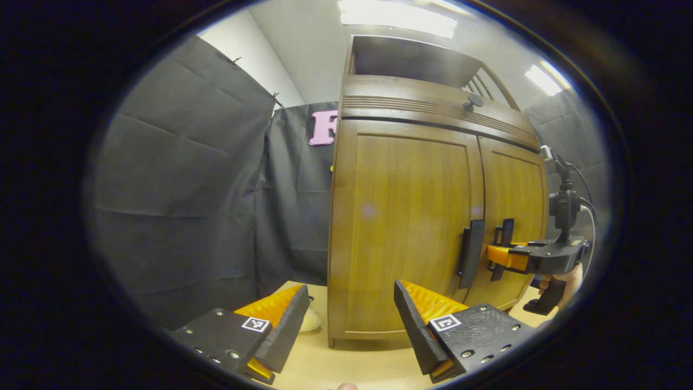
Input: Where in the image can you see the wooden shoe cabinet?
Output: (x=411, y=216)
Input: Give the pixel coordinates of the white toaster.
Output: Not found.
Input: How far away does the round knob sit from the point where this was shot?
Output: 19.8 cm.
